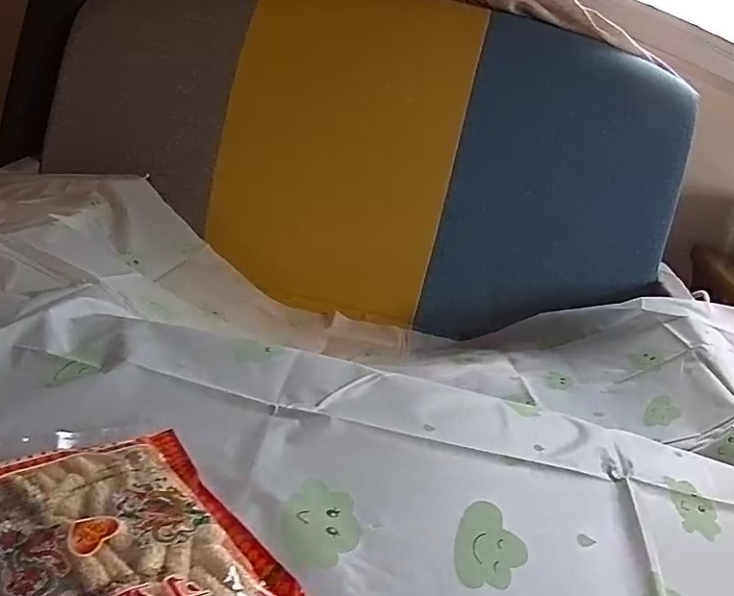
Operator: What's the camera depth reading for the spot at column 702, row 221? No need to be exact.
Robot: Roughly 1.17 m.
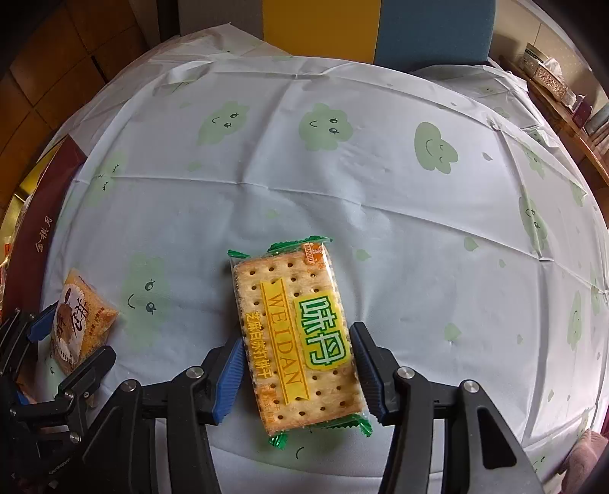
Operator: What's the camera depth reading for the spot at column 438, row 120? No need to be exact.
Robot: Roughly 0.17 m.
